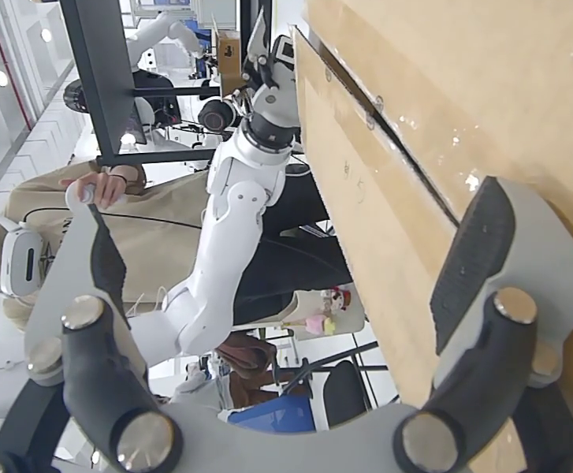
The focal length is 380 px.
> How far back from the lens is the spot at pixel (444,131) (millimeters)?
125 millimeters.
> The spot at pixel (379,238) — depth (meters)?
0.196 meters.
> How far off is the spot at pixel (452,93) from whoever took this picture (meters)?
0.117 meters.
